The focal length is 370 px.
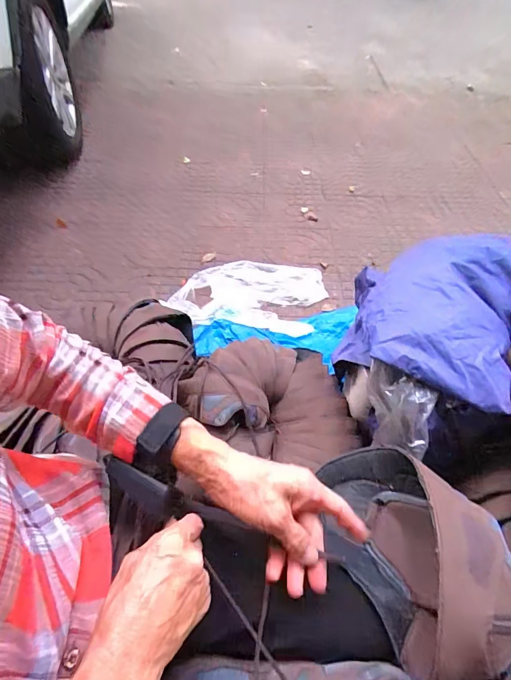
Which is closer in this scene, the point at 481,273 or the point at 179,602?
the point at 179,602

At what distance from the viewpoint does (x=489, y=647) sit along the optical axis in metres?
0.269

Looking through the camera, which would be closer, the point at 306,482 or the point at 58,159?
the point at 306,482

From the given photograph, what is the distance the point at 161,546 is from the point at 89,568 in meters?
0.105

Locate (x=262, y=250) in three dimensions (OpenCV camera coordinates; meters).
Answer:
(0.023, -0.317, 1.309)

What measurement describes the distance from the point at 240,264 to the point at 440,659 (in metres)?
1.046

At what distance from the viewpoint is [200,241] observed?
4.430ft

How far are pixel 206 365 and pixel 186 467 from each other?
388 millimetres

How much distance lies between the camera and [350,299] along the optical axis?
1150 mm

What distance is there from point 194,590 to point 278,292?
0.943 meters

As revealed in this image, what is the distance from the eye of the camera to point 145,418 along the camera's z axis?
0.320 metres

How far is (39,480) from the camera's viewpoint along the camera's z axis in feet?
1.153

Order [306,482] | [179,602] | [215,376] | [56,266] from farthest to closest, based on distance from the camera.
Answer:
[56,266], [215,376], [306,482], [179,602]

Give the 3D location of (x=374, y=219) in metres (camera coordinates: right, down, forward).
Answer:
(0.449, -0.455, 1.406)

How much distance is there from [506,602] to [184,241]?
50.17 inches

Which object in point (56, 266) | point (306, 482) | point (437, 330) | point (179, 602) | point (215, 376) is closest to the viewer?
point (179, 602)

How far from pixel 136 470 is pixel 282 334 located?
0.742m

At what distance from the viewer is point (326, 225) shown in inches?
55.85

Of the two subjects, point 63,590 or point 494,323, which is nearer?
point 63,590

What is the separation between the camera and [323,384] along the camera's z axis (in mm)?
755

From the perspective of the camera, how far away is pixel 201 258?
4.154 feet

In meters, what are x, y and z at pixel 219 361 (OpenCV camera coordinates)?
(-0.073, 0.043, 0.742)

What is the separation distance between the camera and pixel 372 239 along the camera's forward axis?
134.0cm
